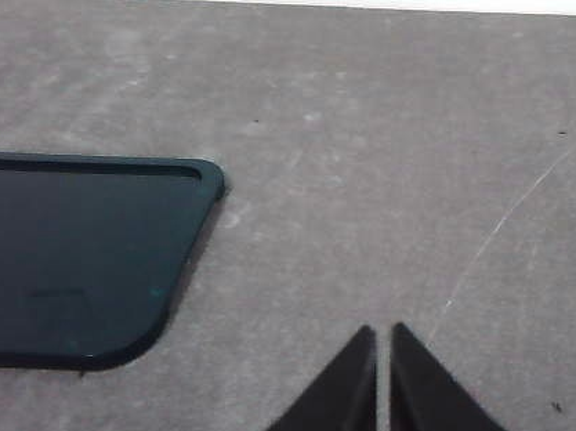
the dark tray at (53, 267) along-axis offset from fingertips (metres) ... 0.17
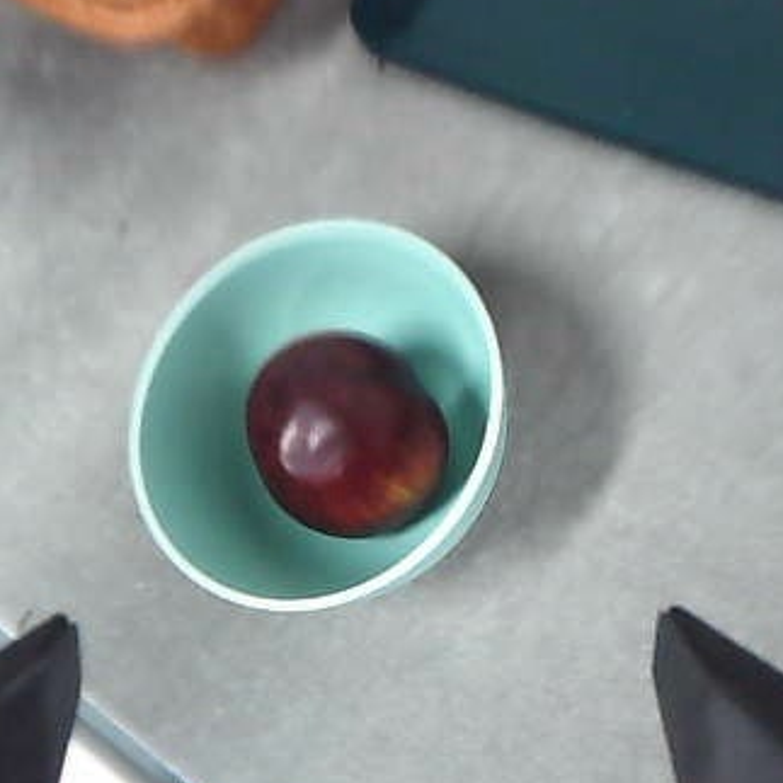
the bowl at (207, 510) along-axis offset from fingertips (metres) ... 0.21
